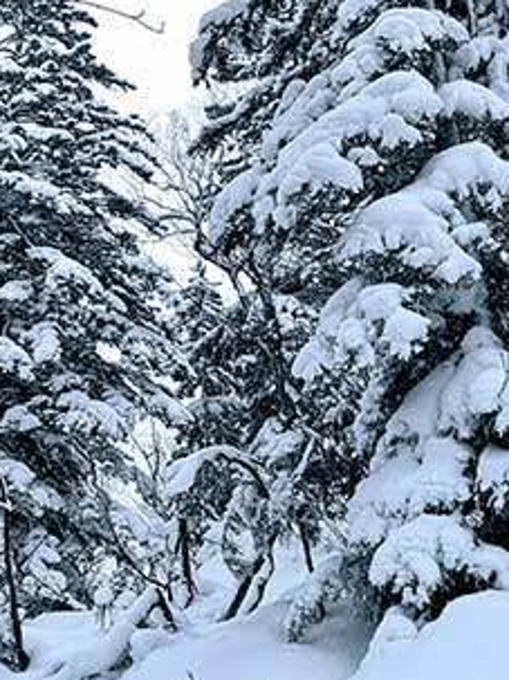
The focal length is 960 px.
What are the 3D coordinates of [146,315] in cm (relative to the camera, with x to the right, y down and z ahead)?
(-162, -37, 1445)

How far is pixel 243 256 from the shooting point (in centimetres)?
819

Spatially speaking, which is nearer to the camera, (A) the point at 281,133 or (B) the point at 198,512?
(A) the point at 281,133

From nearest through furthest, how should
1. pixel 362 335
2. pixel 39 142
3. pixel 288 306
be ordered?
pixel 362 335 < pixel 288 306 < pixel 39 142

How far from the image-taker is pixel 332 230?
8.11m

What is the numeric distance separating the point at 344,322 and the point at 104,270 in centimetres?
844

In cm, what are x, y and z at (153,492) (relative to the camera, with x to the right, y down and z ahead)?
(-139, 206, 1330)

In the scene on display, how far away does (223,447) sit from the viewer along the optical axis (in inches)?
298

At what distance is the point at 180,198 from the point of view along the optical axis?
1164cm

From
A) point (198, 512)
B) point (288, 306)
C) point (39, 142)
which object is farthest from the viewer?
point (39, 142)

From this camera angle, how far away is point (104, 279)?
14.1 m

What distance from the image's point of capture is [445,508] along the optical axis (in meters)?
6.16

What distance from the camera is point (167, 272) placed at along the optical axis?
50.4 feet

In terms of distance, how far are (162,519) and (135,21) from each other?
11.2 metres

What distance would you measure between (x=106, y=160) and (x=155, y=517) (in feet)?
18.0

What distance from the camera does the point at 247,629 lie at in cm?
713

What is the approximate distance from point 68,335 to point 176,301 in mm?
3566

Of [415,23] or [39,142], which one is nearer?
[415,23]

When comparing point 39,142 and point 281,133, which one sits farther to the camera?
point 39,142

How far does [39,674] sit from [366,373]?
372 cm

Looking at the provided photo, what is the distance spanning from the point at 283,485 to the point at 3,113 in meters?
8.54

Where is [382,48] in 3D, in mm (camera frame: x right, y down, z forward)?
(890, -2023, 6601)

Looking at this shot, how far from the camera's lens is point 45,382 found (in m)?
12.5
